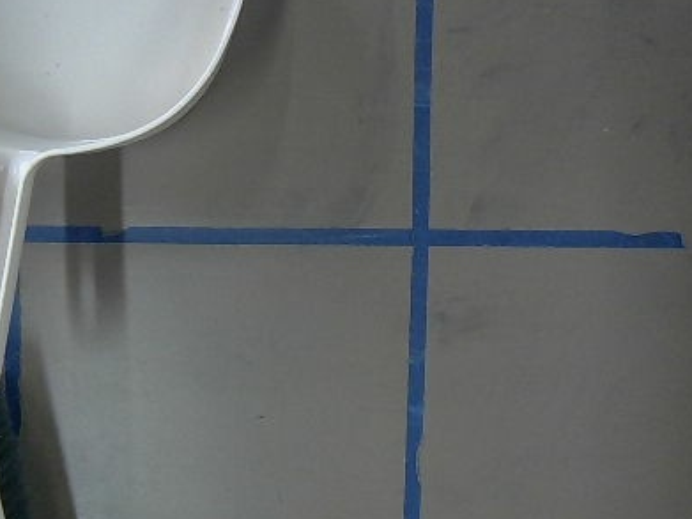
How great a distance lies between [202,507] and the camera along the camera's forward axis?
49.1cm

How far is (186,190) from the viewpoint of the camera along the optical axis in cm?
48.6

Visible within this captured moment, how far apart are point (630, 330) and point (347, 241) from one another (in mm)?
176

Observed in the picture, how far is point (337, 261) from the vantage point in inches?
19.30

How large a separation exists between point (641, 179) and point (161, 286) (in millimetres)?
289

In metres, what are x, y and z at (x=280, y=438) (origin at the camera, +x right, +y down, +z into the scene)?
(-0.040, 0.108, 0.491)

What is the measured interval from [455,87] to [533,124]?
5.0 centimetres

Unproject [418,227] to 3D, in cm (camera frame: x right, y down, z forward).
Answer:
(4.2, -1.9, 49.1)

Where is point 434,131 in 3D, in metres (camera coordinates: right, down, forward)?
(0.051, -0.074, 0.490)

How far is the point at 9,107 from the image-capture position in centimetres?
48.1

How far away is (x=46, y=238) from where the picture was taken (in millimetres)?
484

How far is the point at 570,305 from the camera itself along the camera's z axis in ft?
1.625

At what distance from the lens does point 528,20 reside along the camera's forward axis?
490mm

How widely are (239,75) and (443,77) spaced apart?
11.9 centimetres

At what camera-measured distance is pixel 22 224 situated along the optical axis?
0.421 meters

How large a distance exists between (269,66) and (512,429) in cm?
25.9

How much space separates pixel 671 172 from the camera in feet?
1.625

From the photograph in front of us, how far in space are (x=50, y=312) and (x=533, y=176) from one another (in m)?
0.299
